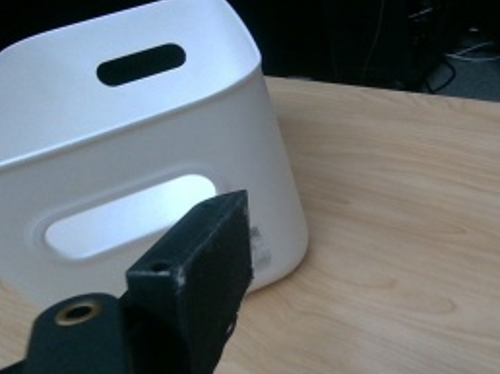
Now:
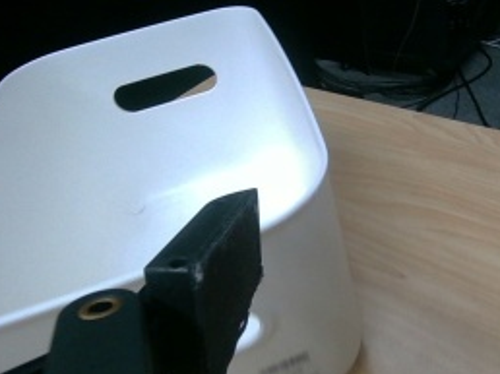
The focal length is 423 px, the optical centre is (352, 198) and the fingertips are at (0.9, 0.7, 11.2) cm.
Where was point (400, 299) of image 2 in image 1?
[343, 217]
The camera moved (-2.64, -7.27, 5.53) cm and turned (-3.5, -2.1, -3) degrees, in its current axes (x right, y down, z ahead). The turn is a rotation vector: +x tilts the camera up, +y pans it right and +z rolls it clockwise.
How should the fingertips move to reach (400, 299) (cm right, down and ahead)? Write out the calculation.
In image 1: (343, 217)
Lens distortion: small
Corrected for the turn = (343, 217) rotated by (3.5, 2.1, 3) degrees = (358, 191)
Shift in y = 191 - 299 = -108 px
Pixels from centre = 191 - 198 = -7 px
Depth = (focal length × move down - pixels from centre × move ahead) / shift = (423 × (-7.27) - (-7) × 5.53) / (-108) = (-3075.21 - (-38.71)) / (-108) = -3036.5 / (-108) = 28.1 cm
Right of the camera = (x - centre x) × depth / focal length = (400 - 352) × 28.1 / 423 = 3.2 cm
Down from the camera = (y - centre y) × depth / focal length = (299 - 198) × 28.1 / 423 = 6.7 cm
Offset = (right, down, depth) - fingertips = (3.2, 6.7, 28.1) - (0.9, 0.7, 11.2) = (2.3, 6.0, 16.9) cm
Is that point where the fingertips would close? no
